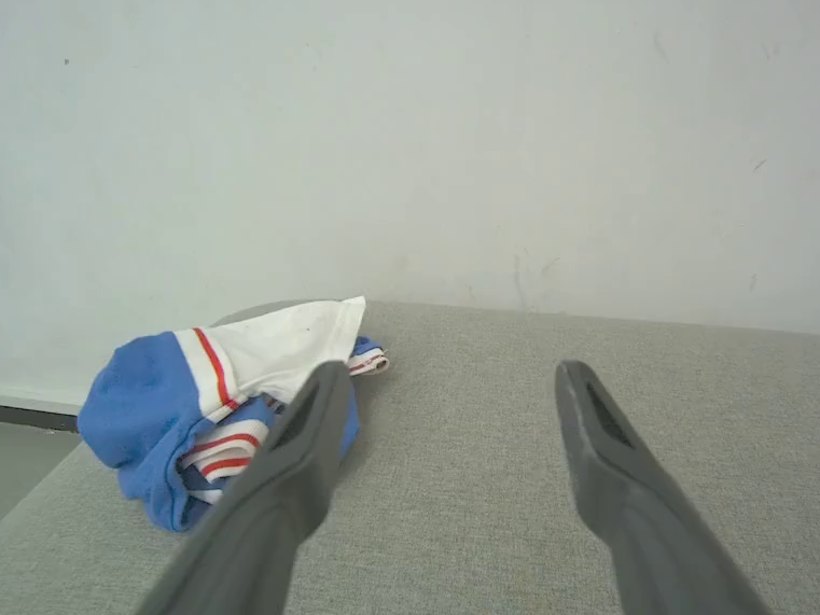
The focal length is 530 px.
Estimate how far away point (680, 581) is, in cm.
6.1
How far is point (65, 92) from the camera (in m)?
0.599
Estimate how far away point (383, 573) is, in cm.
25.4
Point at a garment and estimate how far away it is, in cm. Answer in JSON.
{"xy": [189, 382], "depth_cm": 29.6}
